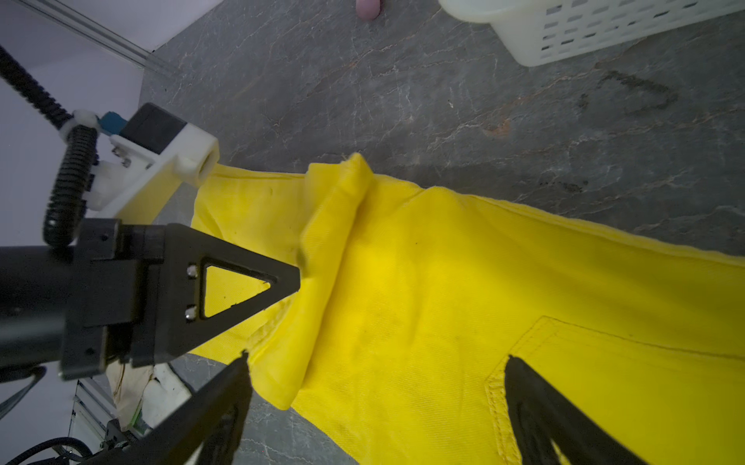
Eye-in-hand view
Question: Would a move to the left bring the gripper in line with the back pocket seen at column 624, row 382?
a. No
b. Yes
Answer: a

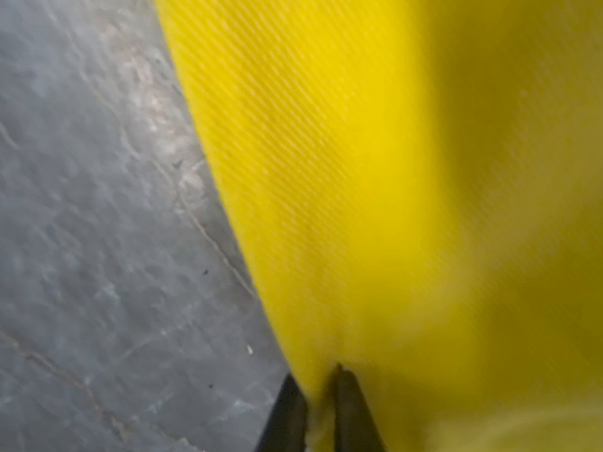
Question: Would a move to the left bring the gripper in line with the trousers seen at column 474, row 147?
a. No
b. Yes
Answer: a

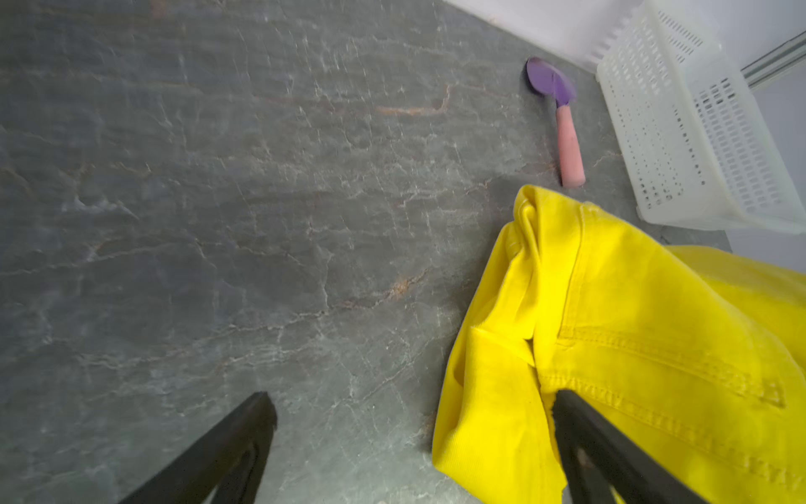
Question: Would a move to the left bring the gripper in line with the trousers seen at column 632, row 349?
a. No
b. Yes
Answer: a

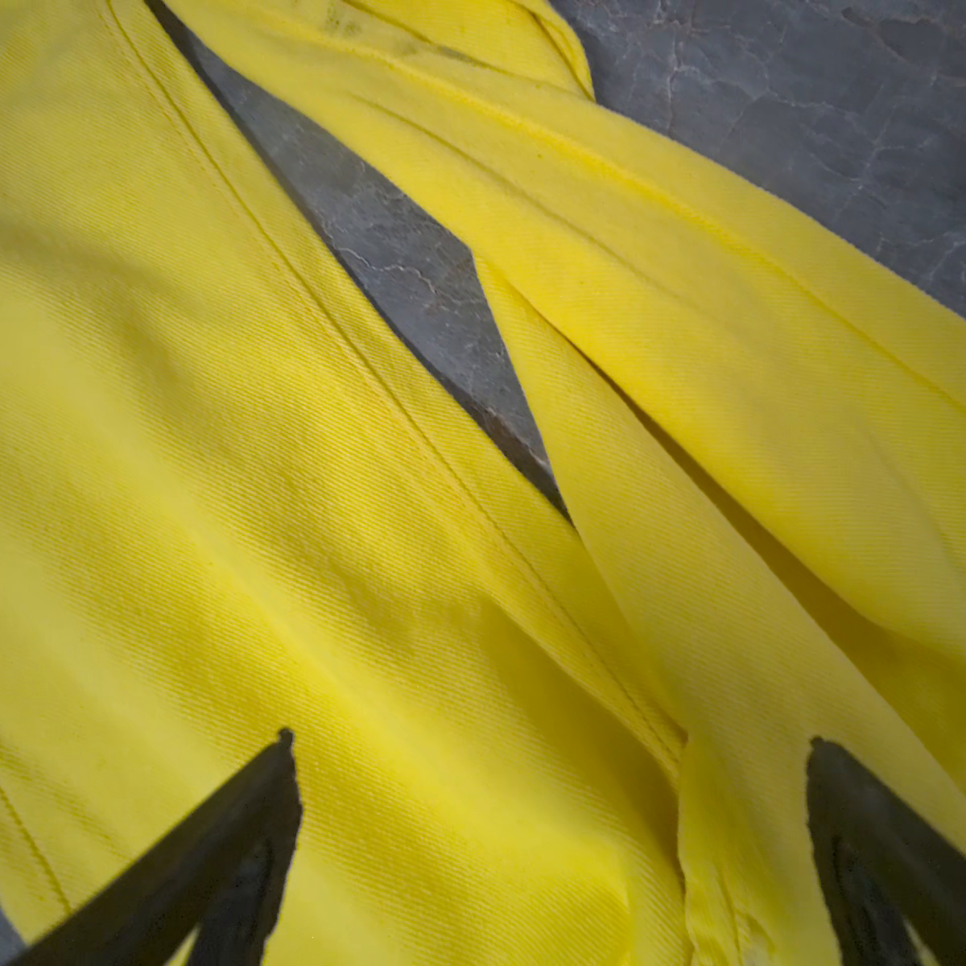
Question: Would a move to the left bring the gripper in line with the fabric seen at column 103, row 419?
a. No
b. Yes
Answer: b

